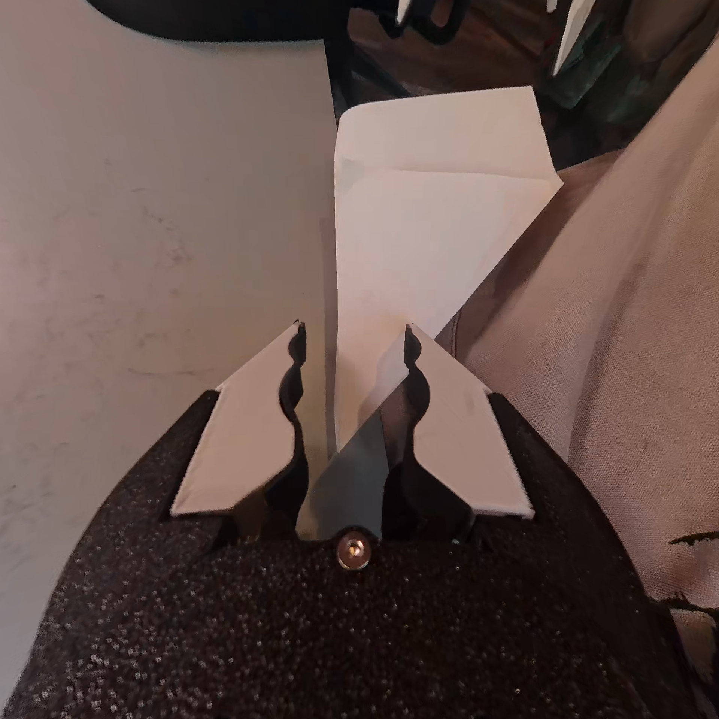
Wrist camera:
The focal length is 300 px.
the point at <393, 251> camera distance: 18 cm
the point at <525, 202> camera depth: 18 cm
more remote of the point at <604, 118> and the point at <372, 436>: the point at <604, 118>
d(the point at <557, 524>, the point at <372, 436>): 11 cm
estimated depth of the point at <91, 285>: 14 cm
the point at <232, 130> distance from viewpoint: 18 cm
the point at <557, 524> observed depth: 6 cm
